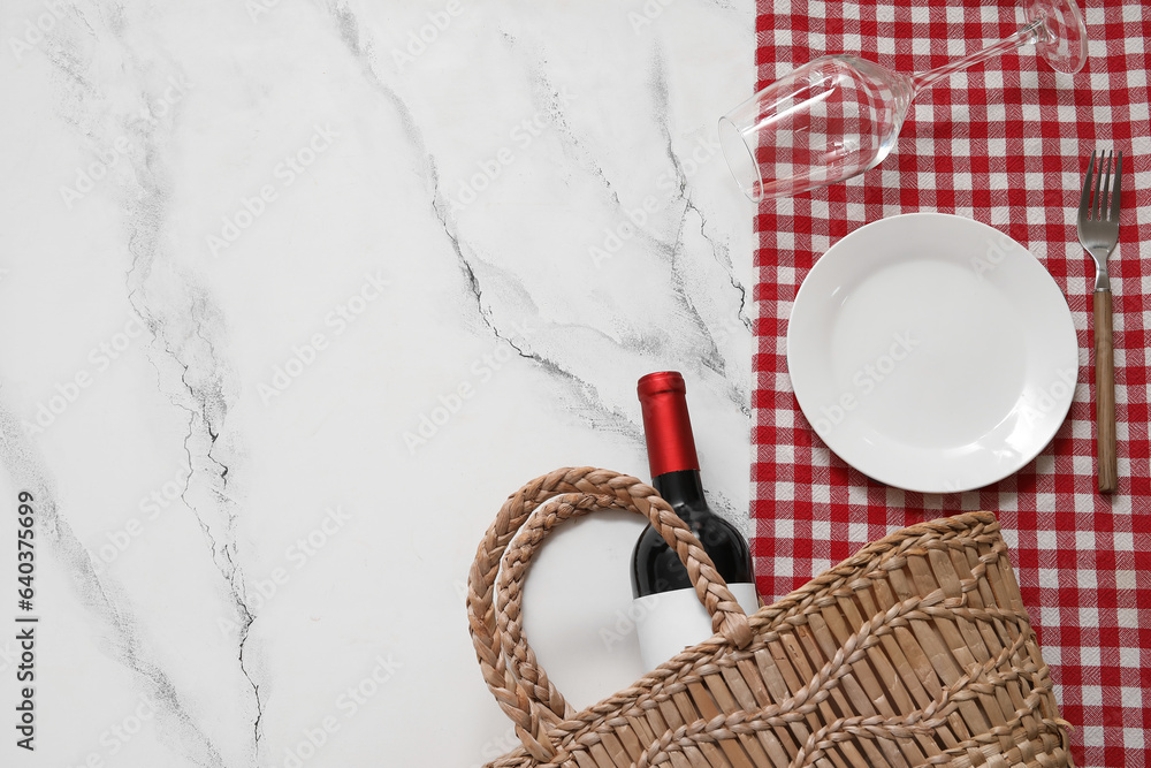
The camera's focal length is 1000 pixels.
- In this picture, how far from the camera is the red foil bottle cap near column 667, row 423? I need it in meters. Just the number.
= 0.580
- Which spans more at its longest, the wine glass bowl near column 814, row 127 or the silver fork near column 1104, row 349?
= silver fork
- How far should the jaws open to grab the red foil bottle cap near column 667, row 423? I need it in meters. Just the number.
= 0.028
